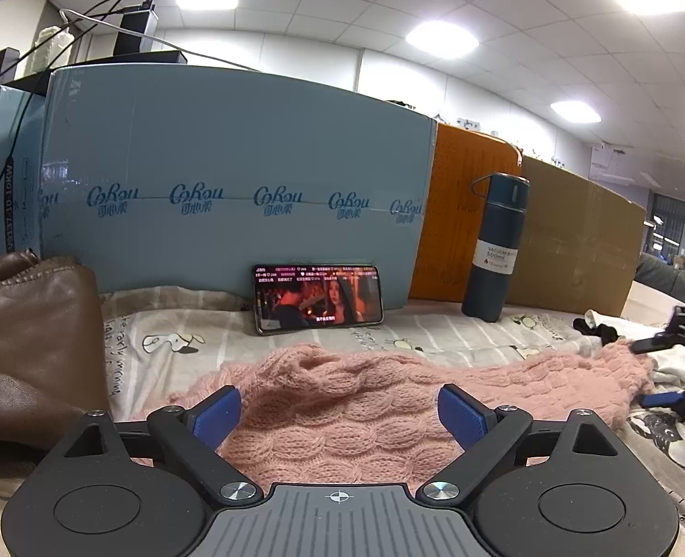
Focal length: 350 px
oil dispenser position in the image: No oil dispenser in this image.
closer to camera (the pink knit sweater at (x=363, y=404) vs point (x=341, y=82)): The pink knit sweater at (x=363, y=404).
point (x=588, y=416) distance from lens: 3.0 inches.
